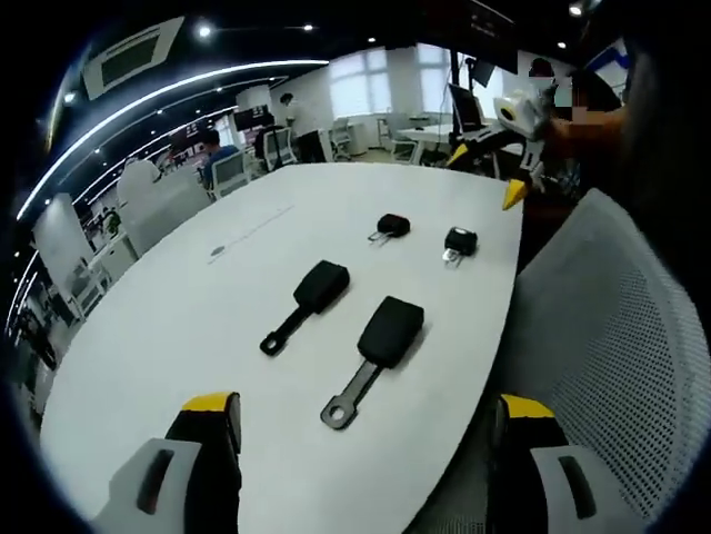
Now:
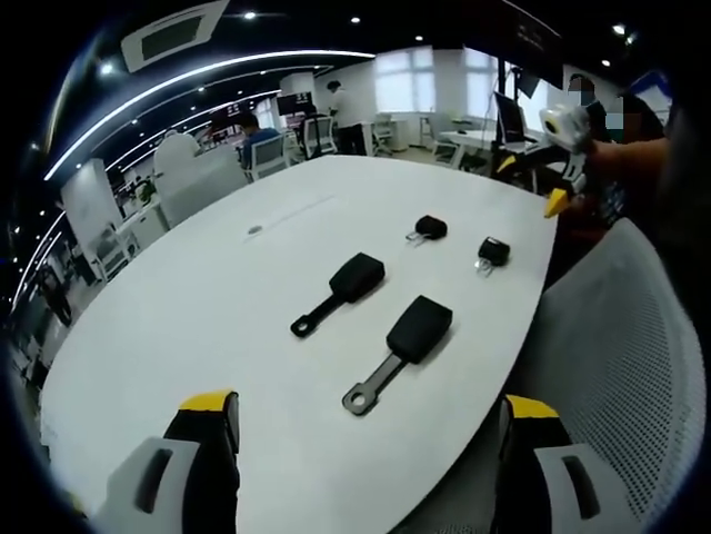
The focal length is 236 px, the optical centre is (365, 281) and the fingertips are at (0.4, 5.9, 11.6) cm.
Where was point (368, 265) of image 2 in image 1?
[331, 272]
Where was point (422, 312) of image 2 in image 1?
[392, 313]
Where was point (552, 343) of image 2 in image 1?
[531, 329]
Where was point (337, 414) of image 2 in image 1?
[316, 431]
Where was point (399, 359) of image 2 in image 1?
[374, 366]
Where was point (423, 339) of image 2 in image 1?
[396, 342]
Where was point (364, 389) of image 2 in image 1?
[342, 402]
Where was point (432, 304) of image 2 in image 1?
[401, 304]
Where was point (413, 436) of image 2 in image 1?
[398, 445]
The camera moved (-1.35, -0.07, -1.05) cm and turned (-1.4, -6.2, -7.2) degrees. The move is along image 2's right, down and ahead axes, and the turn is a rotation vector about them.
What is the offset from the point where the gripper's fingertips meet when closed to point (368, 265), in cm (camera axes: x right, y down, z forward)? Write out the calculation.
Match in image 1: (331, 272)
Lens distortion: too large to triangulate
Estimated depth ≈ 32.7 cm
Right of the camera = (x - centre x) × depth / focal length = (368 - 365) × 32.7 / 236 = 0.4 cm
Down from the camera = (y - centre y) × depth / focal length = (265 - 281) × 32.7 / 236 = -2.2 cm
Offset = (right, down, depth) - fingertips = (0.4, -2.2, 32.7) - (0.4, 5.9, 11.6) = (0.0, -8.1, 21.1) cm
If I closed now, would that point be between the fingertips? no
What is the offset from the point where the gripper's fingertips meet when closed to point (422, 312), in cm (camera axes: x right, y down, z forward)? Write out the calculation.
Match in image 1: (392, 313)
Lens distortion: small
Without the rotation = (392, 313) rotated by (1.4, 6.2, 7.2) degrees = (414, 312)
Disparity in x = 414 - 422 = -8 px, too small to triangulate
Estimated depth ≈ 25.8 cm
Right of the camera ≈ 6.5 cm
Down from the camera ≈ 3.4 cm
Offset = (right, down, depth) - fingertips = (6.5, 3.4, 25.8) - (0.4, 5.9, 11.6) = (6.1, -2.5, 14.2) cm
If I closed now, would that point be between the fingertips? no
